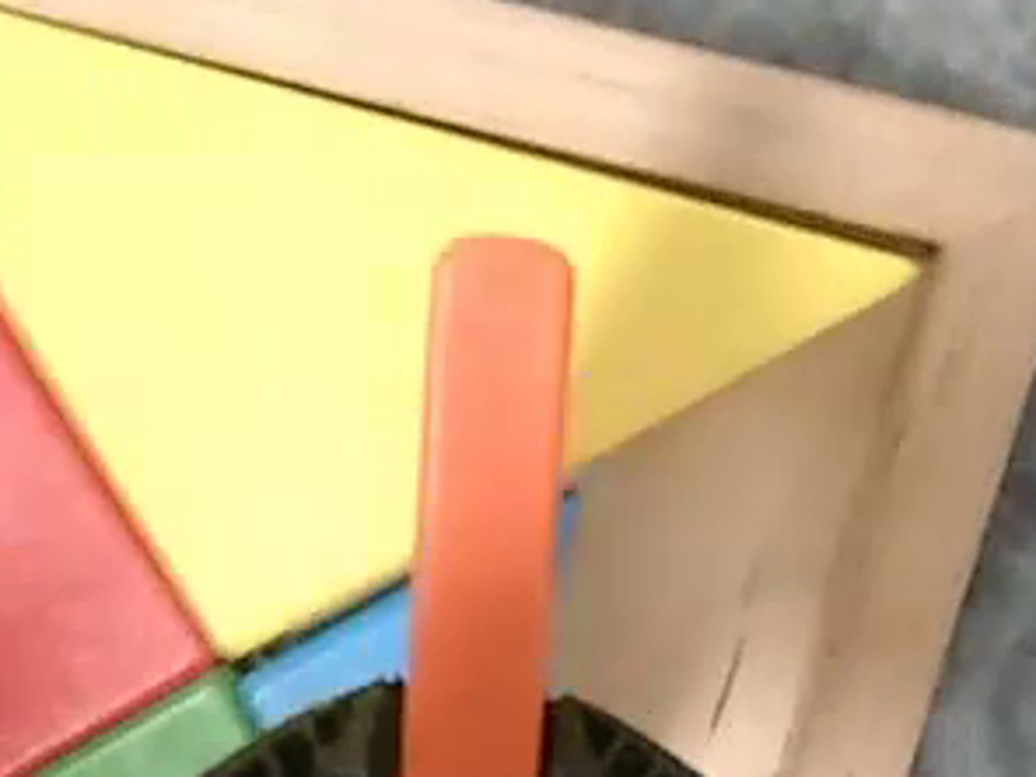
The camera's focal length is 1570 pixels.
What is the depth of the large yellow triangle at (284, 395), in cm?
14.3
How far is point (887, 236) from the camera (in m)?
0.135
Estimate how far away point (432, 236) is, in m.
0.137
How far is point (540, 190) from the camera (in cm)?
13.5
